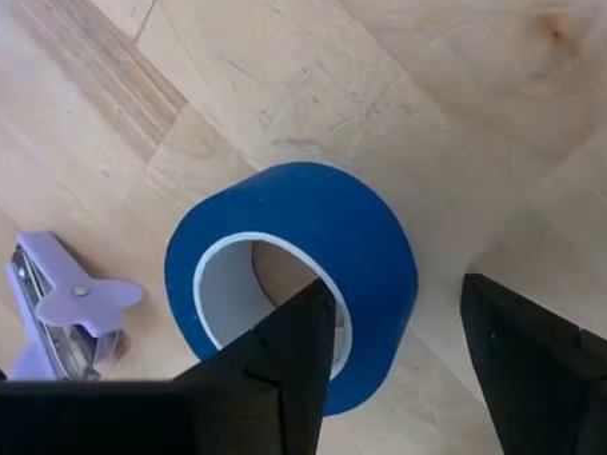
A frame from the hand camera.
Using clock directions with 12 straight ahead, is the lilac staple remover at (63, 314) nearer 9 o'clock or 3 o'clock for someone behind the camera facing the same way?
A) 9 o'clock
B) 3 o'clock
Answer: A) 9 o'clock
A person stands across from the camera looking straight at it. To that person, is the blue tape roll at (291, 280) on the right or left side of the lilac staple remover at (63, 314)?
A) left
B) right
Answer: A) left
